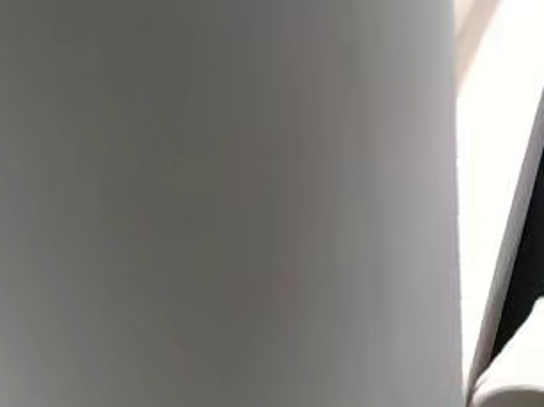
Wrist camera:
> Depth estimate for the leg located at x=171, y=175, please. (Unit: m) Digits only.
0.050
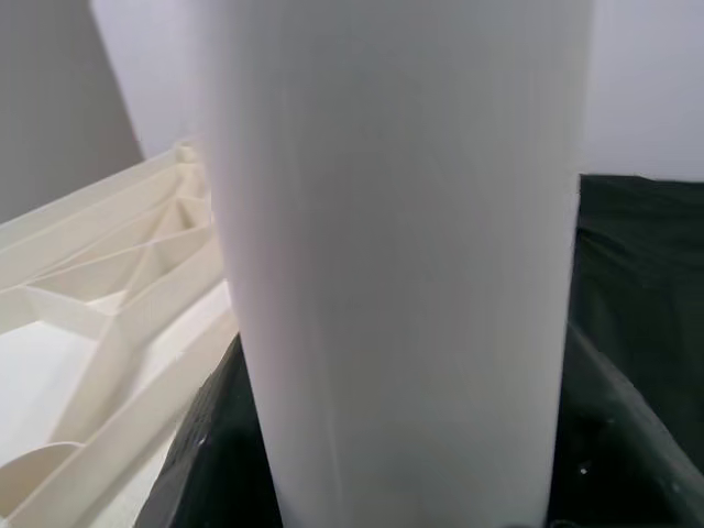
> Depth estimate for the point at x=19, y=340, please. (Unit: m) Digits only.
0.300
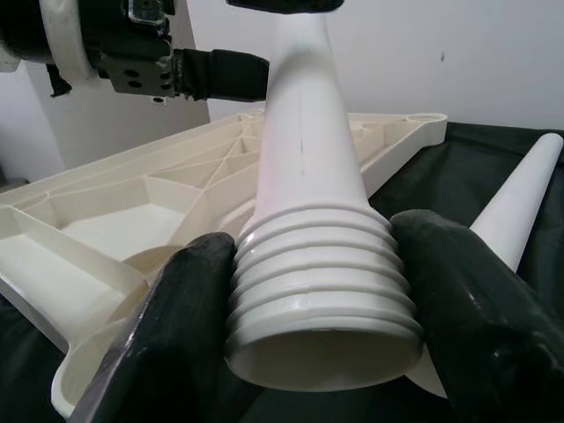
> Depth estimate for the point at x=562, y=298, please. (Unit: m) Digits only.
0.224
